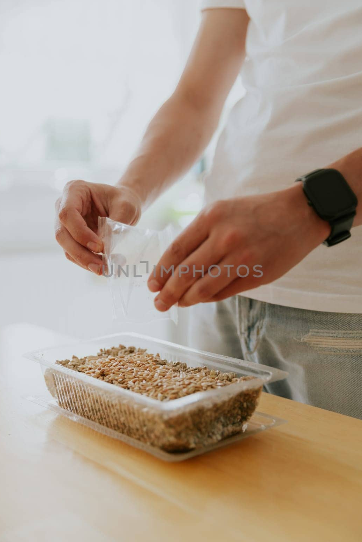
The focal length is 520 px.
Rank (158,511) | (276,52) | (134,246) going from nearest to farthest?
1. (158,511)
2. (134,246)
3. (276,52)

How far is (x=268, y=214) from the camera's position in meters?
0.59

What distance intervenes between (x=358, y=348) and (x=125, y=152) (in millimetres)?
2120

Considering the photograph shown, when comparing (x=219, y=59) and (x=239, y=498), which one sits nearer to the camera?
(x=239, y=498)

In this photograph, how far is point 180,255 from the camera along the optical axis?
1.98 ft

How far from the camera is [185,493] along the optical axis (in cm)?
53

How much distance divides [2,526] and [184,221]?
2385 millimetres

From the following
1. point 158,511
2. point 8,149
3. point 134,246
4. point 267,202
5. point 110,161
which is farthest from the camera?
point 110,161

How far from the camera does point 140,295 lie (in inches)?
31.1

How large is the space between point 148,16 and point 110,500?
8.54 ft

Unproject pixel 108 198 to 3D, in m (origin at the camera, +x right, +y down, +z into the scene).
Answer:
(-0.13, -0.13, 0.93)

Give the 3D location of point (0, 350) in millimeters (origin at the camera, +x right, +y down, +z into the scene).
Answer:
(-395, 174, 1139)

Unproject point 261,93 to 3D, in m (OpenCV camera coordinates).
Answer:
(0.15, -0.33, 0.98)

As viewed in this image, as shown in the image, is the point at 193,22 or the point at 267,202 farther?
the point at 193,22

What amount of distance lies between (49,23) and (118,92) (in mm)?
485

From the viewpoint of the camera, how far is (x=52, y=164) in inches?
94.1

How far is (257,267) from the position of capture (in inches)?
23.1

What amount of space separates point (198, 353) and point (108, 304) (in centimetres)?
182

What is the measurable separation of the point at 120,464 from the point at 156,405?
90 millimetres

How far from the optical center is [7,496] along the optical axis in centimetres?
54

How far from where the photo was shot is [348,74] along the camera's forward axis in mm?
880

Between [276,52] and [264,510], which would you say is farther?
[276,52]

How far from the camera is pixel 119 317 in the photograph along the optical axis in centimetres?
82
